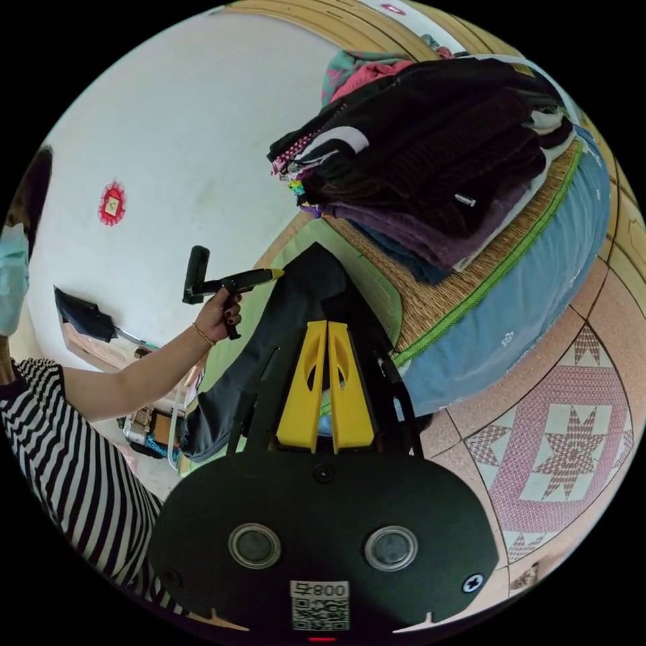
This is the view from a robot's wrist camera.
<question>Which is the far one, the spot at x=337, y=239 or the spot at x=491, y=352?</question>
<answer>spot at x=337, y=239</answer>
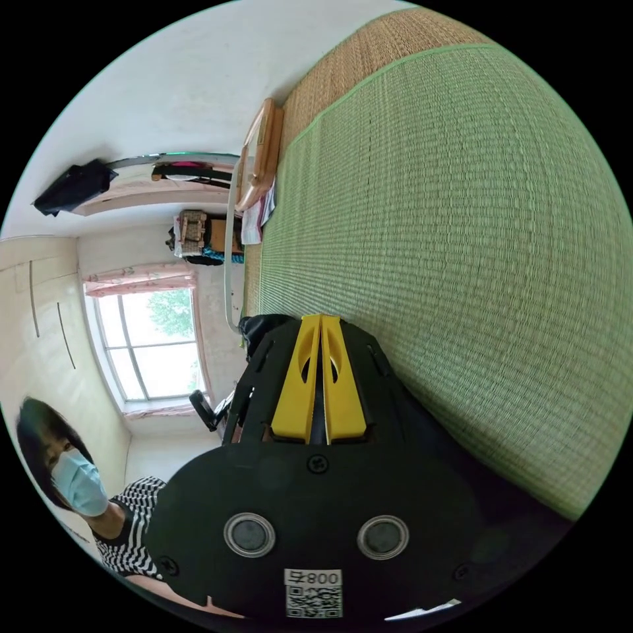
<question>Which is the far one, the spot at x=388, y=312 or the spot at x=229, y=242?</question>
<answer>spot at x=229, y=242</answer>
